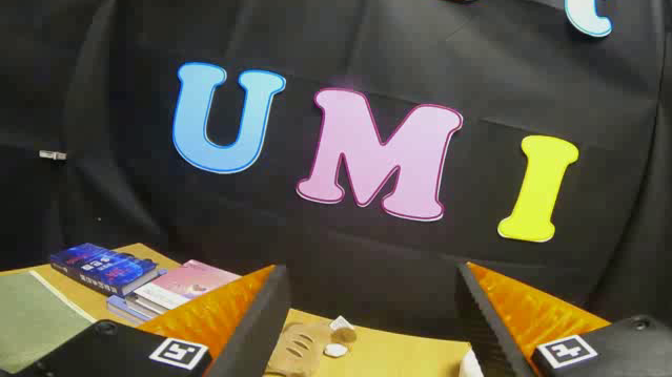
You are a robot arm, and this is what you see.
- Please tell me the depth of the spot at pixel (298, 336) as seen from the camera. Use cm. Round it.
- Somewhere near 61cm.
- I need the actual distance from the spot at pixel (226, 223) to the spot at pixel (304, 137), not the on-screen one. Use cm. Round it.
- About 35cm apart.
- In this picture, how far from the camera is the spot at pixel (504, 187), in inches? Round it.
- The depth is 29in.
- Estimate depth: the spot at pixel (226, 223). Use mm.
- 905mm.
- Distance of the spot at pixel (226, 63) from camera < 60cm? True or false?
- False
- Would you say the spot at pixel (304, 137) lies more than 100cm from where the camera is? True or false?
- False
